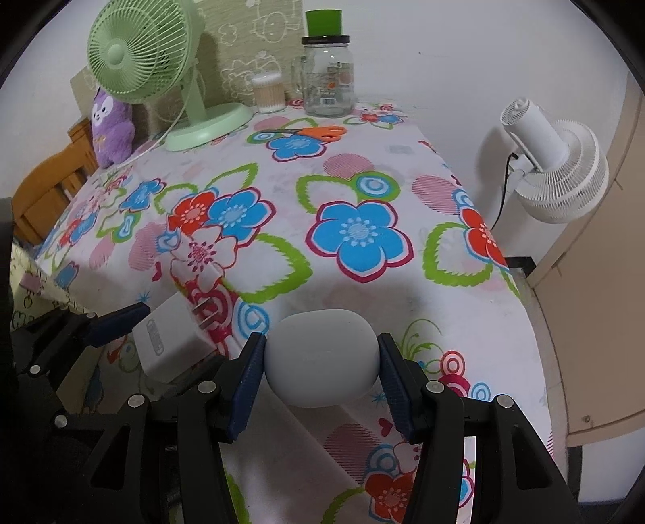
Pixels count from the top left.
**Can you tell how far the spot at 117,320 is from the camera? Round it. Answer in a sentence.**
Relative to the camera, the spot at 117,320 sits at a depth of 12 centimeters.

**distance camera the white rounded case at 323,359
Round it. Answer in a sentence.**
From the viewpoint of this photo, the white rounded case at 323,359 is 10 centimeters away.

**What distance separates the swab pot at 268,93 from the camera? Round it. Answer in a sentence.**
The range from the camera to the swab pot at 268,93 is 34 centimeters.

